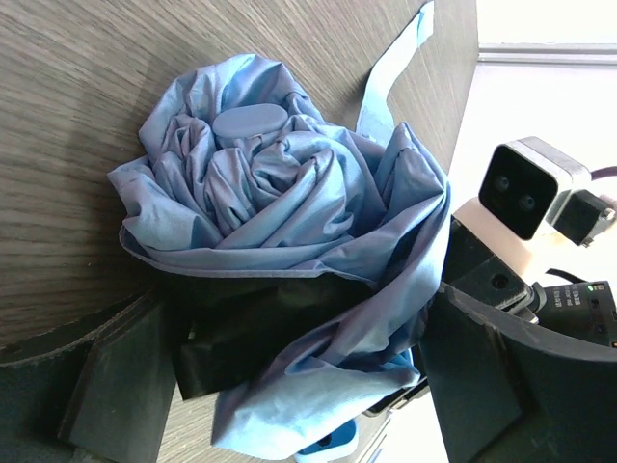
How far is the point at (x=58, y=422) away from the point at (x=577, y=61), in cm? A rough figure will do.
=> approx 86 centimeters
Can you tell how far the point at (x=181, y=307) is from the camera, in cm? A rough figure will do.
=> The depth is 13 centimeters.
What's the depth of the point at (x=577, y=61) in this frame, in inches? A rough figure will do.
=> Estimated at 26 inches.
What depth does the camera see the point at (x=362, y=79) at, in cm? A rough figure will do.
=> Its depth is about 26 centimeters.
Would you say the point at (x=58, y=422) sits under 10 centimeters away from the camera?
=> yes
